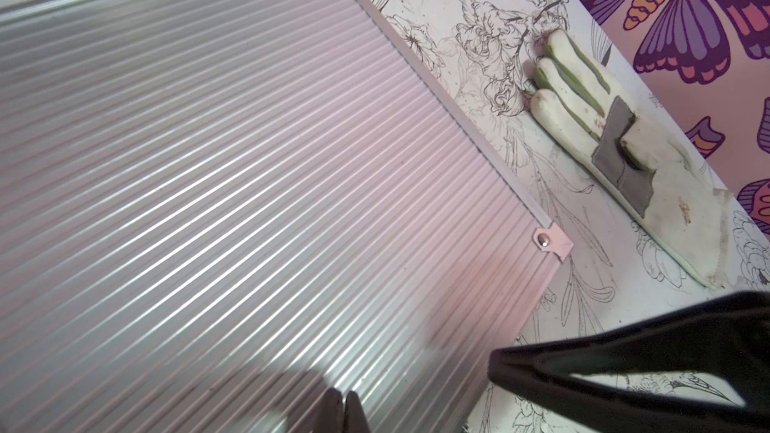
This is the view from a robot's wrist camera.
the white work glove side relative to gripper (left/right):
Right.
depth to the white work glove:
29 cm.
